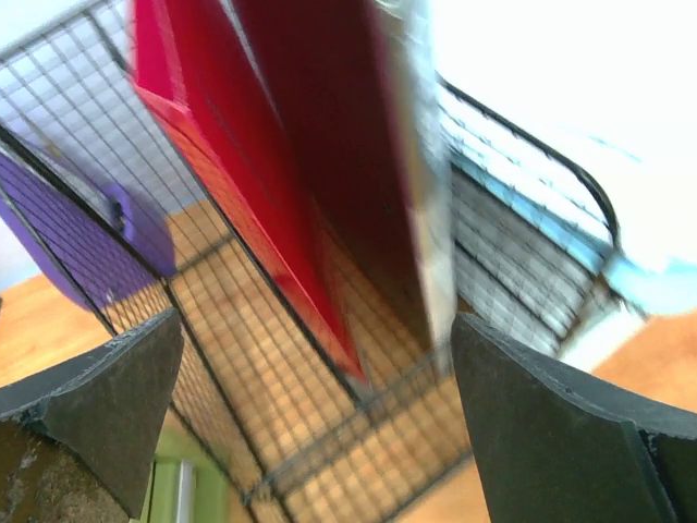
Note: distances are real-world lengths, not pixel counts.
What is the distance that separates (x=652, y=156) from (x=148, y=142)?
1.316 ft

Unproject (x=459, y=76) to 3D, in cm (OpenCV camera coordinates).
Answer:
(5.2, -8.7, 22.5)

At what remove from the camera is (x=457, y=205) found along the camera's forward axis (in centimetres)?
22.7

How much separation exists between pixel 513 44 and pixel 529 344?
0.15 metres

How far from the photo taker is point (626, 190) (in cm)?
17.2

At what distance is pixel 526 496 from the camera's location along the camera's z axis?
98mm

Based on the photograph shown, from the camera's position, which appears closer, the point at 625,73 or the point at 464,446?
the point at 625,73

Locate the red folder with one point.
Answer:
[286, 163]

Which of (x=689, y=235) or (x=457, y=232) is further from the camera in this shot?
(x=457, y=232)

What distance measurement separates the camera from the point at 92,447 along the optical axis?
8.5cm

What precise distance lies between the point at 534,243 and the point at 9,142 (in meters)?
0.32

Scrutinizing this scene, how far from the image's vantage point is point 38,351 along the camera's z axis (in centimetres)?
45.9

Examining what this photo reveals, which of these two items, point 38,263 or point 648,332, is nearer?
point 648,332

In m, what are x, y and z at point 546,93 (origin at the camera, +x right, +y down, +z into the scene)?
(0.085, -0.073, 0.208)

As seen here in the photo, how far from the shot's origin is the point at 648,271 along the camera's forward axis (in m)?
0.16

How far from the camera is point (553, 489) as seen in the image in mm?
88

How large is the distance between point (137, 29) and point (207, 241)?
0.37 meters

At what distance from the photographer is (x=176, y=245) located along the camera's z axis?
0.49 metres
